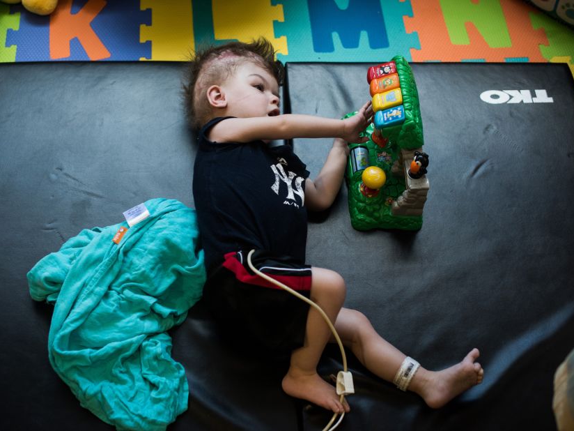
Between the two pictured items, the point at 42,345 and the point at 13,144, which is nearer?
the point at 42,345

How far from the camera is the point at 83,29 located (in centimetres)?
210

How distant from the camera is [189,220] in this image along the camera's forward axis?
1.43m

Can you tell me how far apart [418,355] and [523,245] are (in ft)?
1.42

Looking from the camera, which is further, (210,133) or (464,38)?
(464,38)

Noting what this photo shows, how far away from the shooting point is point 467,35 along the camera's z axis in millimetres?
2188

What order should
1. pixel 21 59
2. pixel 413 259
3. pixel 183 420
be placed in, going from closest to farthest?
pixel 183 420 < pixel 413 259 < pixel 21 59

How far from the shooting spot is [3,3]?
2.12m

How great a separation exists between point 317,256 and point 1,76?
42.9 inches

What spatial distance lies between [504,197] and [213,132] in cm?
80

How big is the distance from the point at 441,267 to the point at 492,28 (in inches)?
45.0

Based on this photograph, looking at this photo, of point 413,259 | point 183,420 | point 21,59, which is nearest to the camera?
point 183,420

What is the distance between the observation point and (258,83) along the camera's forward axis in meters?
1.52

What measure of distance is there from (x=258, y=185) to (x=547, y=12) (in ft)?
4.95

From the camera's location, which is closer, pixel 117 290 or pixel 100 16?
pixel 117 290

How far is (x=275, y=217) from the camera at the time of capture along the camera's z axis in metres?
1.35

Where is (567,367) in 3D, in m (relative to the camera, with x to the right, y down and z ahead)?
(0.37, 0.20, 0.79)

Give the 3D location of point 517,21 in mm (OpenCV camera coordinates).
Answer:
(853, -714, 2225)

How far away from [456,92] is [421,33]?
0.50m

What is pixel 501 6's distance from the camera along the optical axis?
7.40 feet

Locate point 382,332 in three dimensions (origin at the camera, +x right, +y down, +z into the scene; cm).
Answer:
(22, 27, 138)

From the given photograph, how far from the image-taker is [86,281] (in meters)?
1.32

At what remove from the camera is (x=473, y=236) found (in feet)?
5.07
